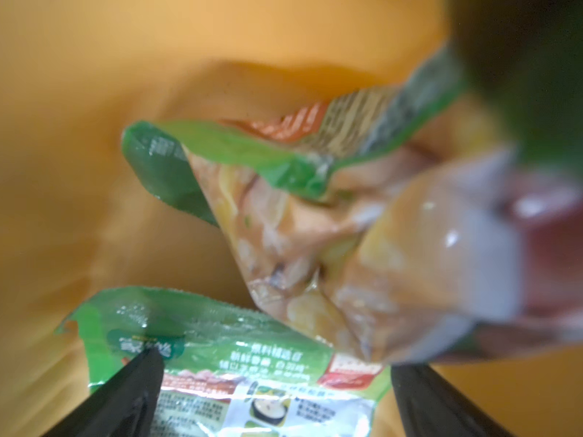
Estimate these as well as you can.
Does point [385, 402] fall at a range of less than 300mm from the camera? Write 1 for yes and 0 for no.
1
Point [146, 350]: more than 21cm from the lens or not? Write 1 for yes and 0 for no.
0
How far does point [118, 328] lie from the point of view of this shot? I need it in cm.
8.7cm
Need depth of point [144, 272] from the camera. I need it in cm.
9.9cm
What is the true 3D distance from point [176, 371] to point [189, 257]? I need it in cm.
4.2cm
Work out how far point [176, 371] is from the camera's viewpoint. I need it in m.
0.095m
